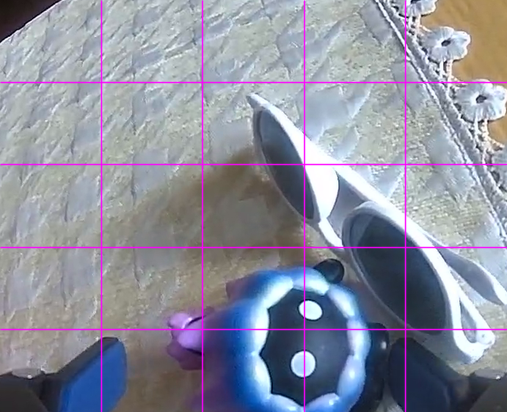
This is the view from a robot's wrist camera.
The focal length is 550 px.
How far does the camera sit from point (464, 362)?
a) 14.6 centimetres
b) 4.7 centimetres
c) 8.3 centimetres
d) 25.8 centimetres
a) 14.6 centimetres
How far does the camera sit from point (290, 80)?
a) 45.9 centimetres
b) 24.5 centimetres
b) 24.5 centimetres
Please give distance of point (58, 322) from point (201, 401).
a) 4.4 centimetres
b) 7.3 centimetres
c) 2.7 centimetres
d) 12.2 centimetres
d) 12.2 centimetres
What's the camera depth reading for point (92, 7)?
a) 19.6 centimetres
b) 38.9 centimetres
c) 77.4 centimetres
b) 38.9 centimetres
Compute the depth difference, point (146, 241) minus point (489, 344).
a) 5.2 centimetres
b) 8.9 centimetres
b) 8.9 centimetres
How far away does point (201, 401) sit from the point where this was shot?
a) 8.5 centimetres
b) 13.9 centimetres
b) 13.9 centimetres
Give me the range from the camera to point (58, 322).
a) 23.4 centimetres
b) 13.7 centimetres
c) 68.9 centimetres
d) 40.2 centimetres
a) 23.4 centimetres
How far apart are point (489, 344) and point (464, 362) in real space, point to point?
0.9 centimetres
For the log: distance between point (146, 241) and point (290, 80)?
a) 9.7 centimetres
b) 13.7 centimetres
a) 9.7 centimetres
